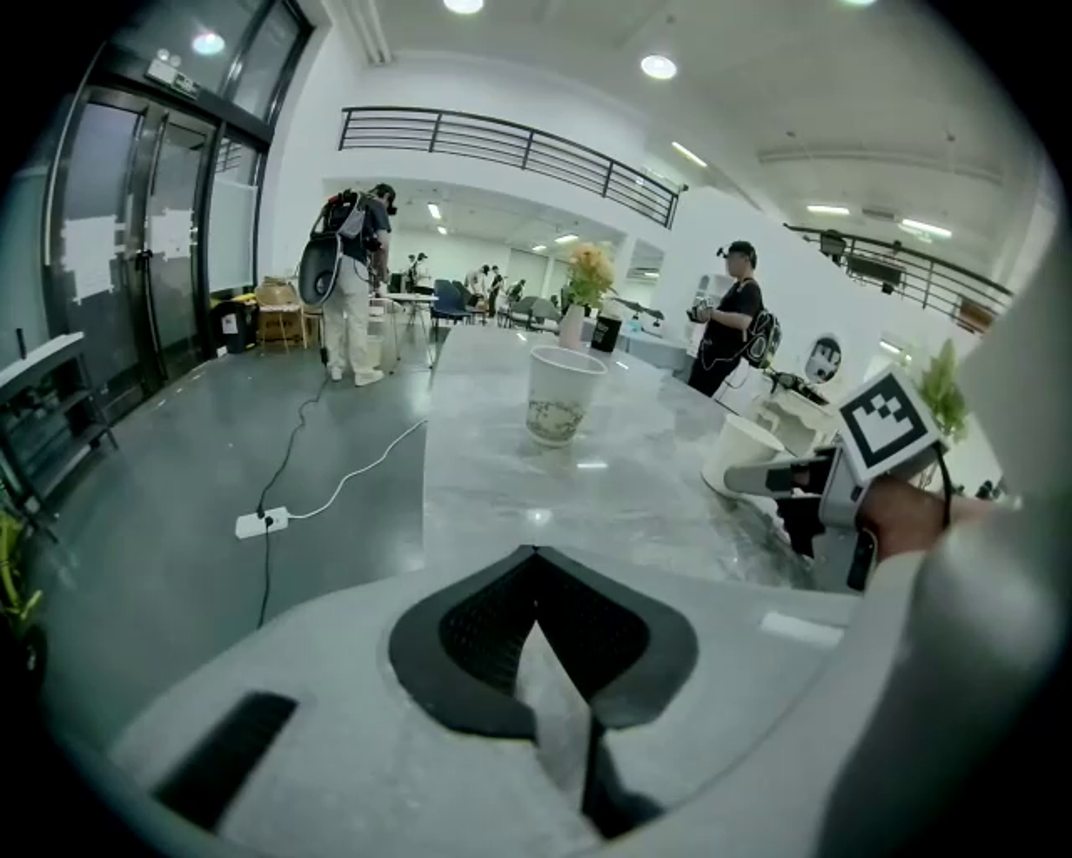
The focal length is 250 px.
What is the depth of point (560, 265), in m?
4.937
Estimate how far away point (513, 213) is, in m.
4.005
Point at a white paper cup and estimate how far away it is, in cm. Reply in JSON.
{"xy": [563, 376], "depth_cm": 21.8}
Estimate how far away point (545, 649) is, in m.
0.098
